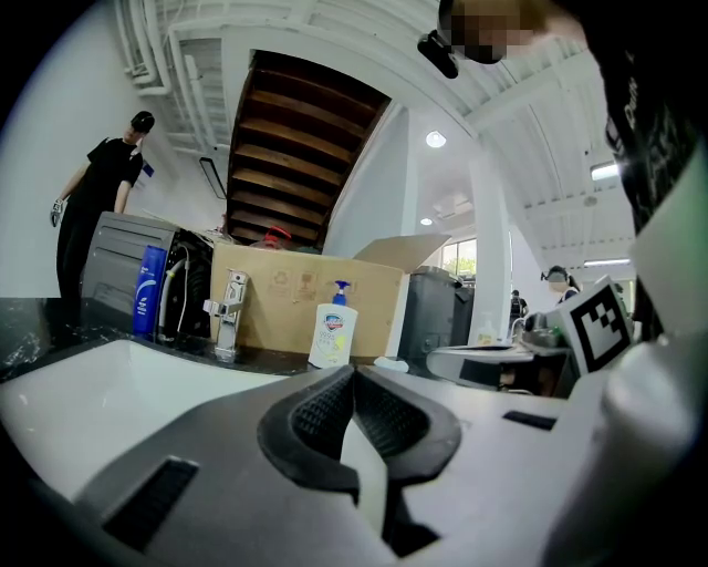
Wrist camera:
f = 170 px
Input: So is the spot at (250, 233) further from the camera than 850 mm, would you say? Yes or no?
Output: yes
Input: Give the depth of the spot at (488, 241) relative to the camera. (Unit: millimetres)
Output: ~1163 mm
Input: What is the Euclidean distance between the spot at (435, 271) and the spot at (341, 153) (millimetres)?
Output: ~1499 mm
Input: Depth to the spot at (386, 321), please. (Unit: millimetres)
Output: ~504 mm
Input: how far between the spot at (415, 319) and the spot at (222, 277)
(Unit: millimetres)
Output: ~1006 mm
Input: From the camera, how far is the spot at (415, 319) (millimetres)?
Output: ~1017 mm
